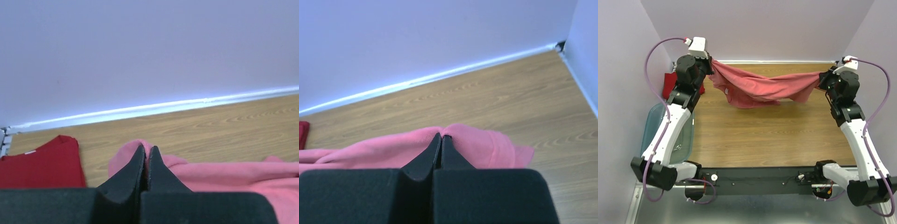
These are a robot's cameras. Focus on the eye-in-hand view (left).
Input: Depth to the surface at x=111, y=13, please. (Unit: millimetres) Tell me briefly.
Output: The camera is 445 millimetres from the surface at x=111, y=13.
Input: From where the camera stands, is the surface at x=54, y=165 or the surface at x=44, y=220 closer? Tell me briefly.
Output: The surface at x=44, y=220 is closer.
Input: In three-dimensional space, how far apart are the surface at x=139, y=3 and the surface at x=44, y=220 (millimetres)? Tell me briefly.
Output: 467 millimetres or so.
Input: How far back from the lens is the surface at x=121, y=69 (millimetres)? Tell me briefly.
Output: 556 millimetres or so.
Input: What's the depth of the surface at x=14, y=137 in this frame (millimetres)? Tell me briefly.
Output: I'd estimate 614 millimetres.
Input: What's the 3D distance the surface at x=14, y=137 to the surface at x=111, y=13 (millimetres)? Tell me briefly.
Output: Estimated: 437 millimetres.
